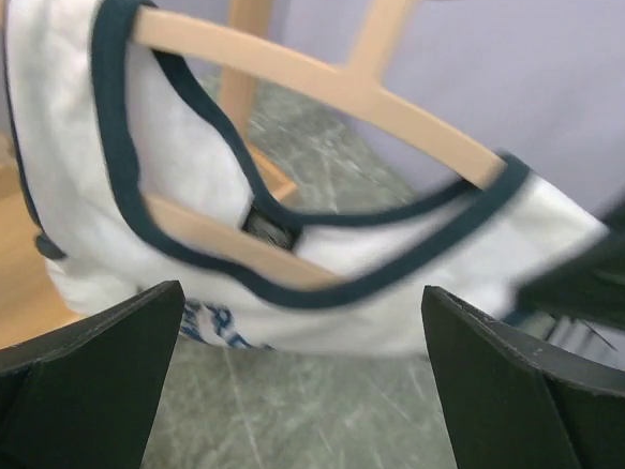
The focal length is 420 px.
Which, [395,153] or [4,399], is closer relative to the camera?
[4,399]

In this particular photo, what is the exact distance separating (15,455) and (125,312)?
0.045m

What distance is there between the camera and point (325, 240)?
0.236 metres

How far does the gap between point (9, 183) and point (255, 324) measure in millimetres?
427

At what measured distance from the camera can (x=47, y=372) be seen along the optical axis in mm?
77

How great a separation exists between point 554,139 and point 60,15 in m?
0.584

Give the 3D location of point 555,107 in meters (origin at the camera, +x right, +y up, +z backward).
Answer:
(0.320, 0.167, -0.546)

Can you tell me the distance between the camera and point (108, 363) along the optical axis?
0.099 meters

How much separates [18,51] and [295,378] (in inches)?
16.28

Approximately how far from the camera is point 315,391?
492 mm

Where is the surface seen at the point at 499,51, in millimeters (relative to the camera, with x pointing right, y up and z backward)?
(253, 247, -565)

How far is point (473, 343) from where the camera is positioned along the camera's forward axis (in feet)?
0.324

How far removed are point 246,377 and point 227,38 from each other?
0.394 meters

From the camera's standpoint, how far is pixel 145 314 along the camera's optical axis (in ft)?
0.390

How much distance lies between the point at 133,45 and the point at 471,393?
0.192 meters

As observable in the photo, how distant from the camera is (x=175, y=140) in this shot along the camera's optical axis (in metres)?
0.219

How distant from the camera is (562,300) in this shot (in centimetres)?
19.6

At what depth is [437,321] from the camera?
0.129m

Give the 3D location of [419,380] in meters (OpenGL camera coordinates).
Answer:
(0.139, -0.189, -0.536)

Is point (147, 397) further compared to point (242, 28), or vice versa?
point (242, 28)

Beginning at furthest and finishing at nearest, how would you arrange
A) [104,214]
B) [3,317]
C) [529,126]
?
1. [529,126]
2. [3,317]
3. [104,214]

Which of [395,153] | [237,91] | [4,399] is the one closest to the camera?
[4,399]

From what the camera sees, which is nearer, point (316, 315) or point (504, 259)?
point (504, 259)
